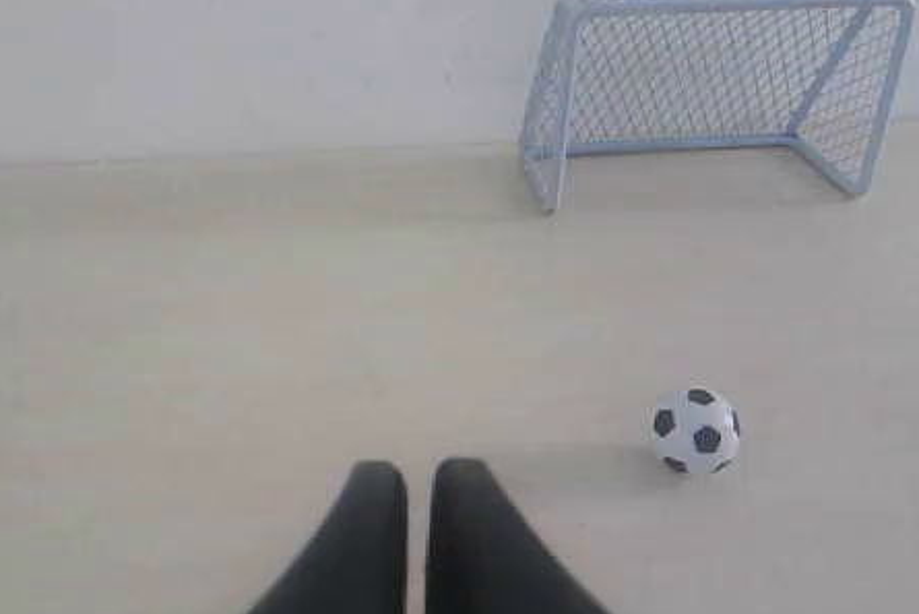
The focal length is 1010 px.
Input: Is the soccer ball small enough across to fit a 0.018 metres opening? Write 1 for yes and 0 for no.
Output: 0
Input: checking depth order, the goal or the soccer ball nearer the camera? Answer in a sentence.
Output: Of the goal and the soccer ball, nearest the camera position is the soccer ball.
